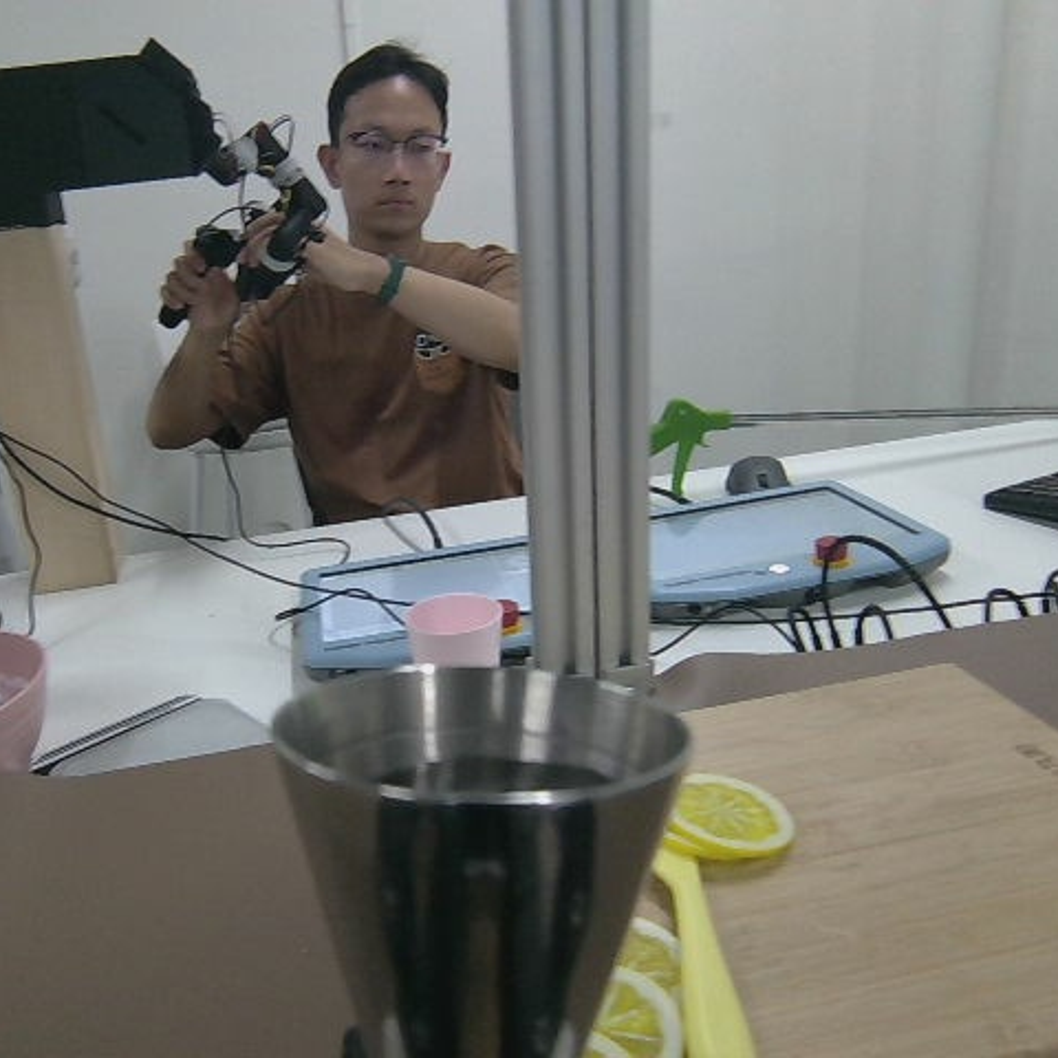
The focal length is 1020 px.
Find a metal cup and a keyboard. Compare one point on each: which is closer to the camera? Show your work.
Metal cup: pixel (481, 810), depth ≈ 16.8 cm
Keyboard: pixel (1054, 497), depth ≈ 103.9 cm
Depths: 16.8 < 103.9
Answer: metal cup
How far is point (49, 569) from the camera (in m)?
1.161
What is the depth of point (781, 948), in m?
0.382
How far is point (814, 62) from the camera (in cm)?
243.3
